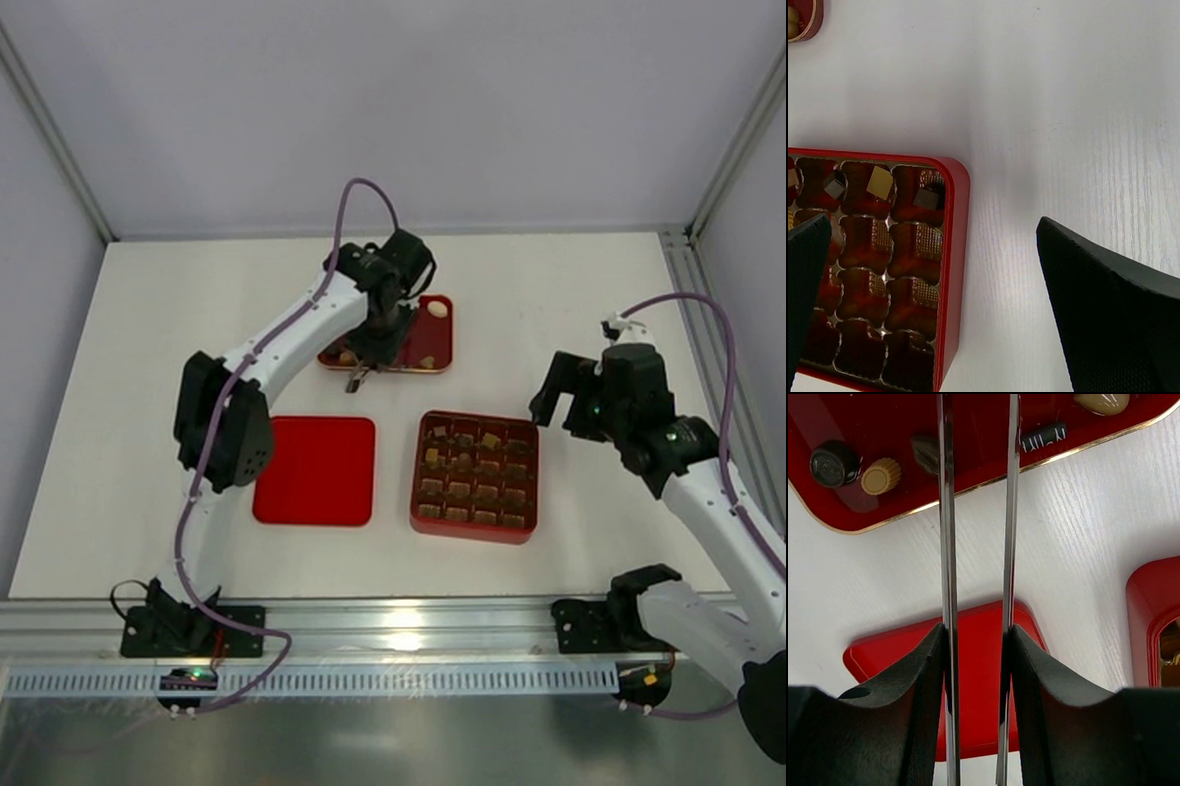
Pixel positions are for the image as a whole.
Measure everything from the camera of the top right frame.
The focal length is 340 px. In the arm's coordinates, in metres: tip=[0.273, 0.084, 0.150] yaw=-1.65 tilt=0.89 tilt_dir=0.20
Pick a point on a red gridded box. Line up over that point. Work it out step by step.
Red gridded box: at (955, 235)
Spot straight below the gripper: (988, 198)
Gap right in the picture: about -0.017 m
Gap up in the picture: about -0.023 m
Picture right, in the arm's axes = (cos(yaw), sin(yaw)) = (cos(-1.65), sin(-1.65)) = (-0.079, -0.997)
Picture up, in the arm's axes = (-sin(yaw), cos(yaw)) = (0.997, -0.079)
Move = gap right * picture right + gap up * picture up = -0.017 * (-0.079, -0.997) + (-0.023) * (0.997, -0.079) = (-0.022, 0.019) m
New position = tip + move = (0.273, 0.084) + (-0.022, 0.019) = (0.251, 0.103) m
Distance to move = sqrt((-0.022)^2 + 0.019^2) = 0.029 m
Lined up before the move (within 0.02 m)? 0.029 >= 0.02, so no
